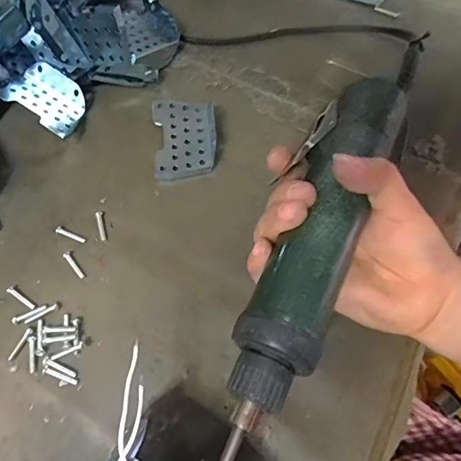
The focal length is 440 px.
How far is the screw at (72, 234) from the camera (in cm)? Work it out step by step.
Opposite edges: (55, 228), (85, 242)
True size ~ 2.3 cm
Size in the image = sqrt((85 - 55)**2 + (242 - 228)**2) = 33 px
Distance from the camera = focal length * true size / size in the image = 440 * 2.3 / 33 = 30.7 cm
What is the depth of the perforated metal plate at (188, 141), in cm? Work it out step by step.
Opposite edges: (170, 100), (170, 182)
True size ~ 6.5 cm
Size in the image = 182 - 100 = 82 px
Distance from the camera = focal length * true size / size in the image = 440 * 6.5 / 82 = 34.9 cm
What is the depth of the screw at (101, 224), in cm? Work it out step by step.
Opposite edges: (99, 210), (103, 241)
True size ~ 2.2 cm
Size in the image = sqrt((103 - 99)**2 + (241 - 210)**2) = 31 px
Distance from the camera = focal length * true size / size in the image = 440 * 2.2 / 31 = 31.2 cm
